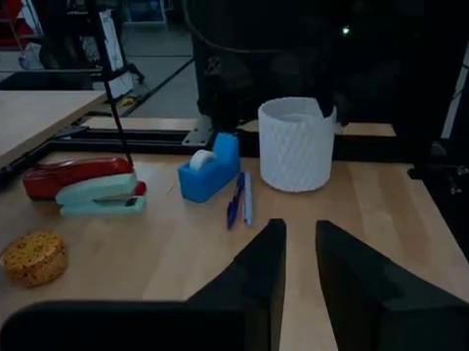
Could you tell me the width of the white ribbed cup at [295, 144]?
11.5 cm.

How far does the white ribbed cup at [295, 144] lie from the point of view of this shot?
45.8 cm.

